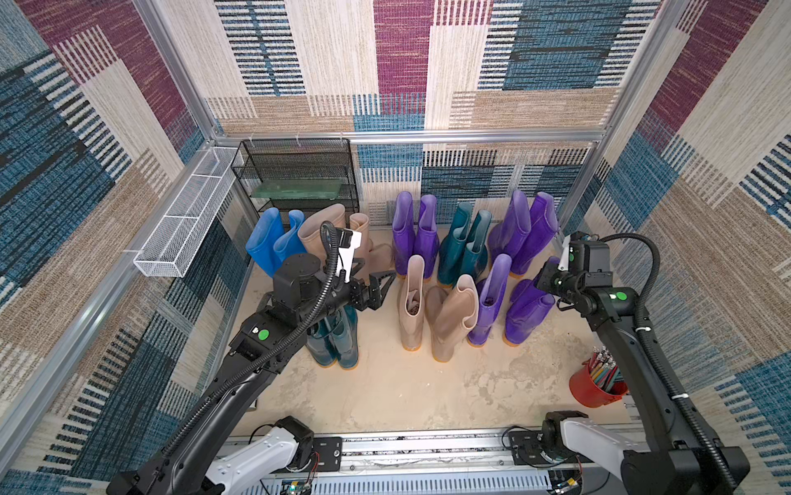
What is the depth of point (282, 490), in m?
0.73
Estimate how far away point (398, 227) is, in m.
0.87
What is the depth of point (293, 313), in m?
0.46
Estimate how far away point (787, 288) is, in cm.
53.4
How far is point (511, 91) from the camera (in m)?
0.87
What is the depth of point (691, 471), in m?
0.37
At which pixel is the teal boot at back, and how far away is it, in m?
(451, 247), 0.865 m
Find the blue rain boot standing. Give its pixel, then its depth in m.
(266, 233), 0.842 m
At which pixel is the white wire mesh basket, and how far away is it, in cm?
(170, 249), 72.0 cm
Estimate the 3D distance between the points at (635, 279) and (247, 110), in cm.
120.6
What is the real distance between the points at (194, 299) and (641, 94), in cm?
134.5
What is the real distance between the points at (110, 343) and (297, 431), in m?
0.41
